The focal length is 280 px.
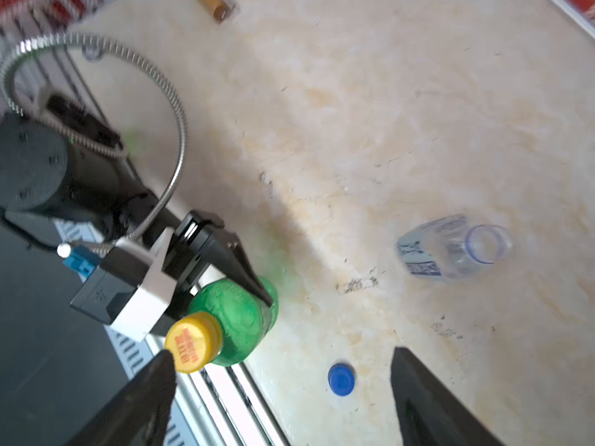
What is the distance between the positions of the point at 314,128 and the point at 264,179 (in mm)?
107

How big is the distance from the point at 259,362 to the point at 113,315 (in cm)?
25.4

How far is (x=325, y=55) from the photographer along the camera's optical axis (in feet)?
1.48

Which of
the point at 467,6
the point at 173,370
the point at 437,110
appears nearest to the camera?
the point at 173,370

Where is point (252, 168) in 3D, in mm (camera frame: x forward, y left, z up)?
(418, 69, 78)

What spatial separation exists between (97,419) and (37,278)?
0.46 metres

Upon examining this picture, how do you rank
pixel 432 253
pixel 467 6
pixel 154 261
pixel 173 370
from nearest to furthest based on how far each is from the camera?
pixel 173 370 → pixel 154 261 → pixel 432 253 → pixel 467 6

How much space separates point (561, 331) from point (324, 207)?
0.34m

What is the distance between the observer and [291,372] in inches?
14.66

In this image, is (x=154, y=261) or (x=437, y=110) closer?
(x=154, y=261)

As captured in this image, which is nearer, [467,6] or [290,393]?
[290,393]

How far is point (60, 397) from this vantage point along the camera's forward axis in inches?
14.33

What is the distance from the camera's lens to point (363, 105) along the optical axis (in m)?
0.44

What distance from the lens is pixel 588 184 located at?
419 millimetres

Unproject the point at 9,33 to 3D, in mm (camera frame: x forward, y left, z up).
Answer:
(451, 507, 310)

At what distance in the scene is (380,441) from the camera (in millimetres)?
361

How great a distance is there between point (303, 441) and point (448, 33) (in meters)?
0.60

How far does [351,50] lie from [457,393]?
19.04 inches

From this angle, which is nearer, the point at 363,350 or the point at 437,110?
the point at 363,350

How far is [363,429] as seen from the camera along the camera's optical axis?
0.36 metres

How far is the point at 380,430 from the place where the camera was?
1.192ft

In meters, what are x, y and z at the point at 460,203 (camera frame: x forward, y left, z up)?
(0.412, -0.231, 0.027)

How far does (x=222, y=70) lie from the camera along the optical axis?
44.5cm
